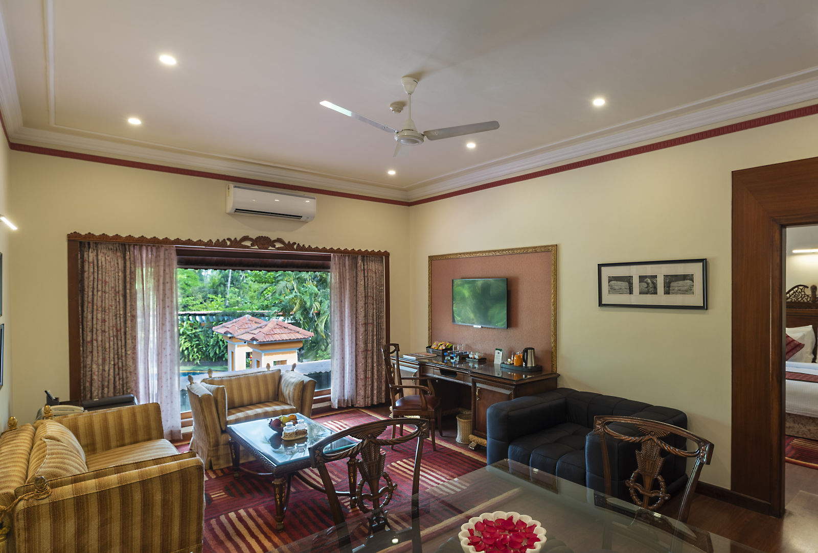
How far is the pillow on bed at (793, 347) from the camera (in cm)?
601.6
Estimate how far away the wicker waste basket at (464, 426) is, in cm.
480.9
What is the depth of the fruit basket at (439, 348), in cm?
577.0
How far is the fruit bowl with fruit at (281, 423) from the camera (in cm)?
379.1
